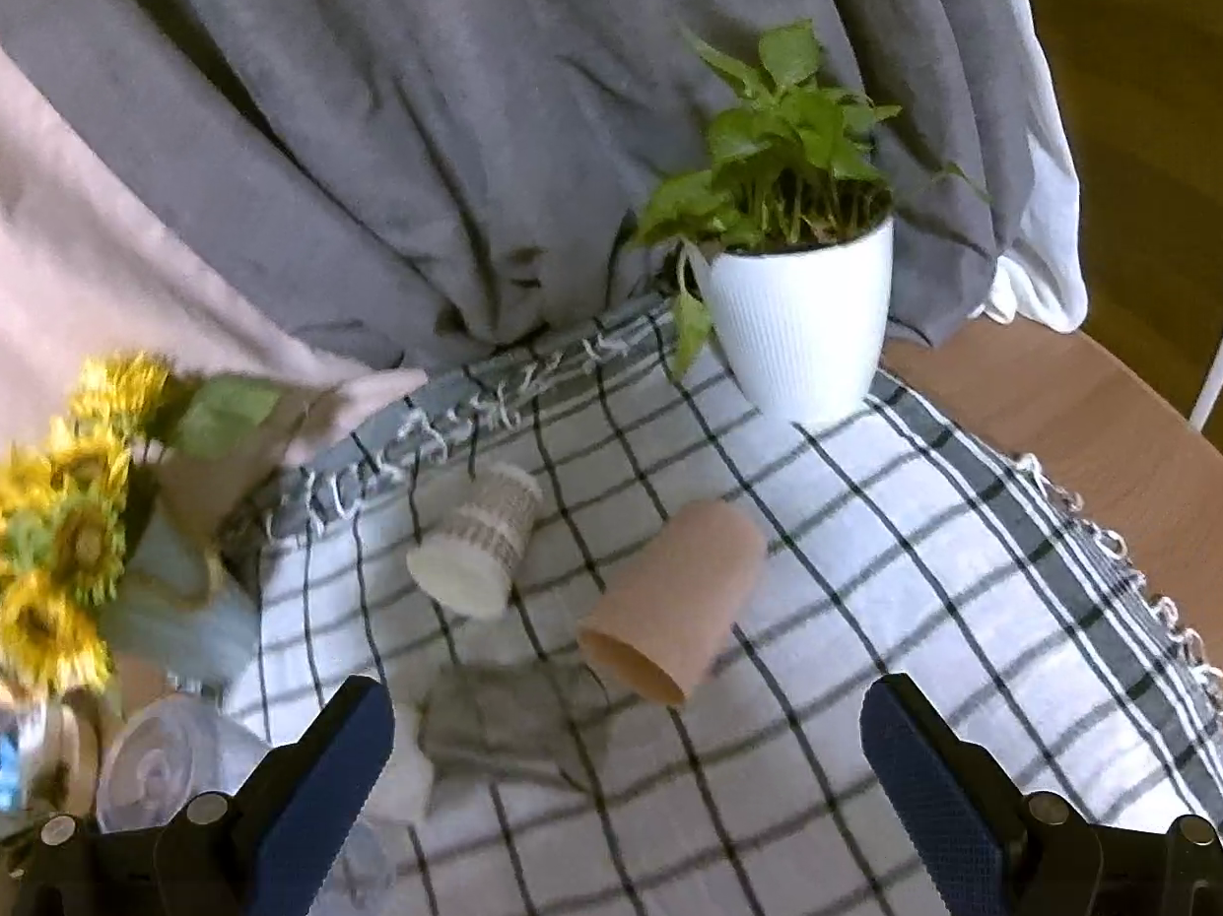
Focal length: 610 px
### Suppose a camera move to centre the potted plant is too large. Which side of centre will the potted plant end up on, left or right?
A. right B. left
B.

### From the viewpoint of someone standing in front of the camera but facing away from the lens, on which side, right or left, does the patterned paper cup near 480,549 sit relative to the potted plant?
A. left B. right
A.

### If the arm must approach the pink cup near 677,613 from the side without crossing over the patterned paper cup near 480,549 in the image, should it come from the left or right?
A. left B. right
B.

### Viewing this photo on a small screen that starts at the top and scrolls down, which of the potted plant or the pink cup near 677,613 comes into view last?
A. the potted plant B. the pink cup
B.

### Turn the image upside down: which of the potted plant or the patterned paper cup near 480,549 would now appear lower?
A. the potted plant B. the patterned paper cup
A.

